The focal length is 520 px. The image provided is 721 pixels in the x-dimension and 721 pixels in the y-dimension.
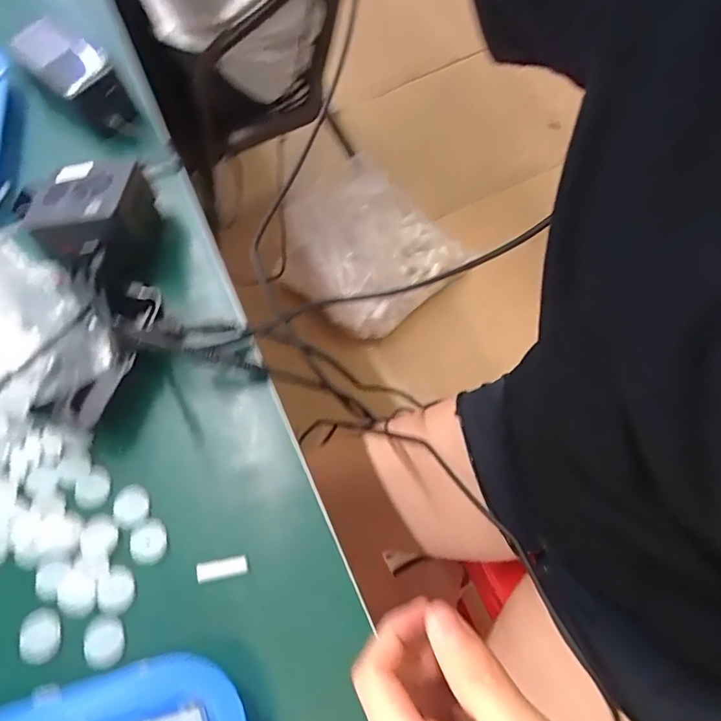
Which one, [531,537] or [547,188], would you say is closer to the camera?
[531,537]

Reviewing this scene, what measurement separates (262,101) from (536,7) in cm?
78.2

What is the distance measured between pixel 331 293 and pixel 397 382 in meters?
0.252

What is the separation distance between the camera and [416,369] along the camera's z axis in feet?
3.834

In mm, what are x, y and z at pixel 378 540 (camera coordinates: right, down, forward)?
(19, 195, 564)

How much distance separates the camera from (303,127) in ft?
3.354

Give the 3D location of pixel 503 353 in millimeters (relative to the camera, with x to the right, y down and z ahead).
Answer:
(331, -16, 1205)

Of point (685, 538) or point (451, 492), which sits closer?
point (685, 538)

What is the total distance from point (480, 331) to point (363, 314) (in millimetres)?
302

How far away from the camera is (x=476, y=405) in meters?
0.565

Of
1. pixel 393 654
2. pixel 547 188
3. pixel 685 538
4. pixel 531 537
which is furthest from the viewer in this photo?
pixel 547 188

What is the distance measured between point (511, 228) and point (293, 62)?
2.180 ft

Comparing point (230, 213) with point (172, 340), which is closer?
point (172, 340)

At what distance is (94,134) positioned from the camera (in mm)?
486

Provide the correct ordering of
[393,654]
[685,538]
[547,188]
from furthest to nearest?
[547,188] → [685,538] → [393,654]

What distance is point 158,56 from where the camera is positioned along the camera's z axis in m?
1.124

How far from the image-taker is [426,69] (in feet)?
5.553

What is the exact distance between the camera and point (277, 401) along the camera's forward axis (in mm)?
370

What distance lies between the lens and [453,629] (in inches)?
7.60

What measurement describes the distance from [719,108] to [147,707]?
1.447 ft

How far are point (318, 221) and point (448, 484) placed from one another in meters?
0.708

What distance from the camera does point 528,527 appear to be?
1.744 ft

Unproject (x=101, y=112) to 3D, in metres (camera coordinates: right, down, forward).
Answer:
(-0.244, -0.233, 0.490)
